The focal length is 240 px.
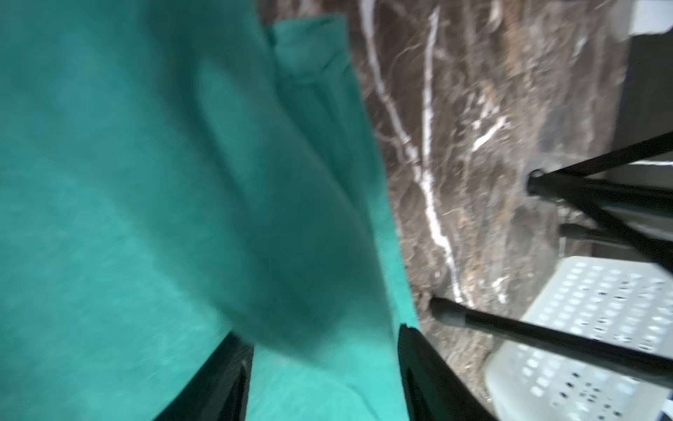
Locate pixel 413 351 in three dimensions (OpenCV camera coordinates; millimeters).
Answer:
(29, 48, 83)

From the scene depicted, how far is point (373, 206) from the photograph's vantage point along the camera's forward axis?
0.454 feet

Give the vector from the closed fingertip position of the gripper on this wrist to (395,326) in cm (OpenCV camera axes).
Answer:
(4.5, 3.0, 7.2)

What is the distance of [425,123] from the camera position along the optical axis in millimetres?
147

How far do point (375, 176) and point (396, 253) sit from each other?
54 mm

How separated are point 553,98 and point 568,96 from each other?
2.9 cm

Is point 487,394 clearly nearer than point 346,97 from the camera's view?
No

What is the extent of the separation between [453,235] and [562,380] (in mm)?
177

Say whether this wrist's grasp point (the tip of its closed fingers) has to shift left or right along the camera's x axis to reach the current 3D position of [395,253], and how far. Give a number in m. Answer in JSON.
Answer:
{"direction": "right", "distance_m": 0.042}

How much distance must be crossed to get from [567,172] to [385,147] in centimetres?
17.0

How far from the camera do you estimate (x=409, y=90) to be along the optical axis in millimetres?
135

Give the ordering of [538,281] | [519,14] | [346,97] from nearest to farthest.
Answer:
[346,97]
[519,14]
[538,281]

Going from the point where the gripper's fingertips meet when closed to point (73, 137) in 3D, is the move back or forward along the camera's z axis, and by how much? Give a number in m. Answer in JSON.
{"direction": "back", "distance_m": 0.026}

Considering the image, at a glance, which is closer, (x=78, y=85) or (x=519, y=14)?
(x=78, y=85)

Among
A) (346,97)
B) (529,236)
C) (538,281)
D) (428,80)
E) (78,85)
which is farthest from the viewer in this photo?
(538,281)

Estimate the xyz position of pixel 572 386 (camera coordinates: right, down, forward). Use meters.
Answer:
(0.216, 0.152, 0.210)

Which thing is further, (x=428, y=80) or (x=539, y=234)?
(x=539, y=234)

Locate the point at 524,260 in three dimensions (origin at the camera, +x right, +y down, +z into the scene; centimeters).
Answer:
(21.4, 5.7, 26.1)

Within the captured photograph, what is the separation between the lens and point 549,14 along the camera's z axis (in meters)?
0.18

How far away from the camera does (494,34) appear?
0.16m

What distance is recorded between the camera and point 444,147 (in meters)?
0.16

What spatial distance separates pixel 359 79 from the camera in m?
0.12

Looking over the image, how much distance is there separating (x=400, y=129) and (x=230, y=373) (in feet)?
0.44

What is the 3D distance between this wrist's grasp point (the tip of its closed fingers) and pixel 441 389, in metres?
0.04

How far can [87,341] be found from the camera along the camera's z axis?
84mm

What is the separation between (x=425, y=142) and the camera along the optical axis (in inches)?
5.91

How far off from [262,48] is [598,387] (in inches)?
13.45
